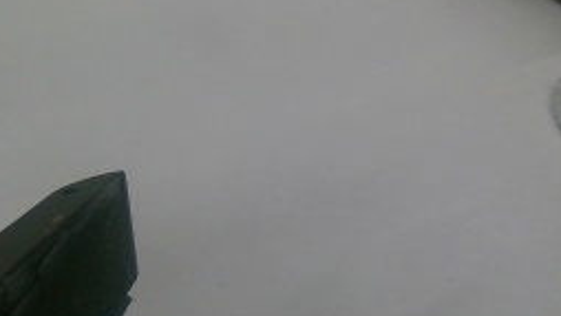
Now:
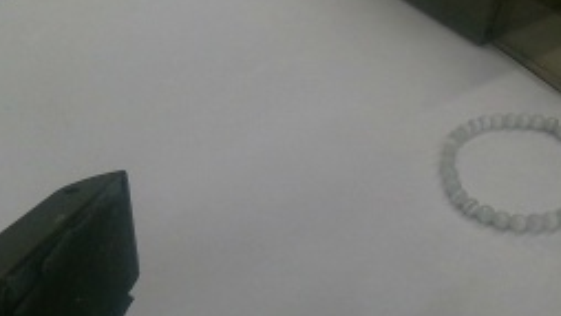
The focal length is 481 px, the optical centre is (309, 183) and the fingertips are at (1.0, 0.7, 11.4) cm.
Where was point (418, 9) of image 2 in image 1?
out of view
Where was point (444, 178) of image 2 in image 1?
[555, 113]
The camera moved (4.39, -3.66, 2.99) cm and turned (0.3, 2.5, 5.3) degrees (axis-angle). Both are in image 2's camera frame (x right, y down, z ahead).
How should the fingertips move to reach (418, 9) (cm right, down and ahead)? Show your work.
Same point in image 1: out of view, so can't triangulate
Depth ≈ 27.4 cm
Right of the camera = (x − centre x) × depth ÷ focal length = (418 − 309) × 27.4 ÷ 481 = 6.2 cm
Down from the camera = (y − centre y) × depth ÷ focal length = (9 − 183) × 27.4 ÷ 481 = -9.9 cm
Offset = (right, down, depth) − fingertips = (6.2, -9.9, 27.4) − (1.0, 0.7, 11.4) = (5.2, -10.6, 16.0) cm
Between the fingers? no
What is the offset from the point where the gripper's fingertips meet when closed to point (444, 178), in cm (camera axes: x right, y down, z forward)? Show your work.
Same point in image 1: (555, 113)
Lens distortion: small
Corrected for the turn = (555, 113) rotated by (-0.3, -2.5, -5.3) degrees = (522, 96)
Shift in y = 96 − 178 = -82 px
Pixels from centre = 96 − 183 = -87 px
Depth = (focal length × move down − pixels from centre × move ahead) ÷ shift = (481 × (-3.66) − (-87) × 2.99) ÷ (-82) = (-1760.46 − (-260.13)) ÷ (-82) = -1500.33 ÷ (-82) = 18.3 cm
Right of the camera = (x − centre x) × depth ÷ focal length = (444 − 309) × 18.3 ÷ 481 = 5.1 cm
Down from the camera = (y − centre y) × depth ÷ focal length = (178 − 183) × 18.3 ÷ 481 = -0.2 cm
Offset = (right, down, depth) − fingertips = (5.1, -0.2, 18.3) − (1.0, 0.7, 11.4) = (4.1, -0.9, 6.9) cm
Between the fingers? no
